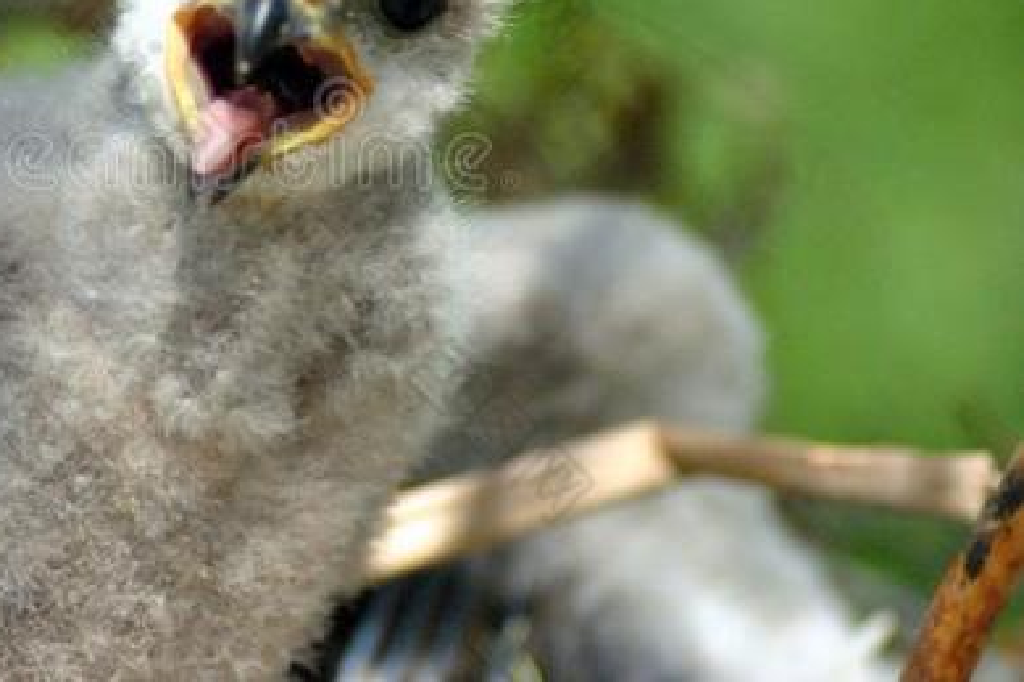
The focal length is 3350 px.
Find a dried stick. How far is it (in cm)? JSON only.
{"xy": [656, 470], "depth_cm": 55.9}
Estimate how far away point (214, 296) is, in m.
0.479
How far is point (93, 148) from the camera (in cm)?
48.9
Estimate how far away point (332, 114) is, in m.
0.469
